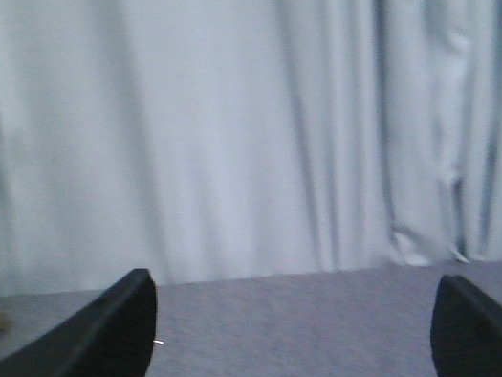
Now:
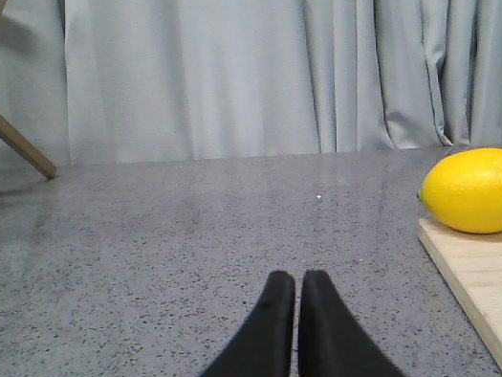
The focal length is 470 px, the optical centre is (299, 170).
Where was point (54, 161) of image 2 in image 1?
[1, 291]
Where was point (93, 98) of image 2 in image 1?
[47, 222]
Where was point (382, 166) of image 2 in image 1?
[393, 306]
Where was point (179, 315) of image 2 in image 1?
out of view
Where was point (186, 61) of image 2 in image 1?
[162, 171]
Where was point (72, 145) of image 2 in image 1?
[22, 274]
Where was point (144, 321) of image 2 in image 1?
out of view
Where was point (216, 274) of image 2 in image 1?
out of view
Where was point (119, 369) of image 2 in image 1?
out of view
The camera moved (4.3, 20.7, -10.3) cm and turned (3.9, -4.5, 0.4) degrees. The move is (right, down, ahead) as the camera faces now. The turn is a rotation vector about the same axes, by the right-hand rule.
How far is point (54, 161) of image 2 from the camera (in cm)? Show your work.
Match in image 1: (1, 291)
Lens distortion: small
Corrected for the turn = (1, 291) rotated by (-3.9, 4.5, -0.4) degrees = (46, 321)
Shift in y = 321 - 161 = 160 px
Pixels from centre = 321 - 170 = 151 px
Depth = (focal length · move down - pixels from centre · move ahead) / shift = (470 · 20.7 - 151 · (-10.3)) / 160 = (9729 - (-1555.3)) / 160 = 11284.3 / 160 = 70.5 cm
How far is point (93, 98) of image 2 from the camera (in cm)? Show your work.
Match in image 1: (47, 222)
Lens distortion: small
Corrected for the turn = (47, 222) rotated by (-3.9, 4.5, -0.4) degrees = (91, 254)
Shift in y = 254 - 98 = 156 px
Pixels from centre = 254 - 170 = 84 px
Depth = (focal length · move down - pixels from centre · move ahead) / shift = (470 · 20.7 - 84 · (-10.3)) / 156 = (9729 - (-865.2)) / 156 = 10594.2 / 156 = 67.9 cm
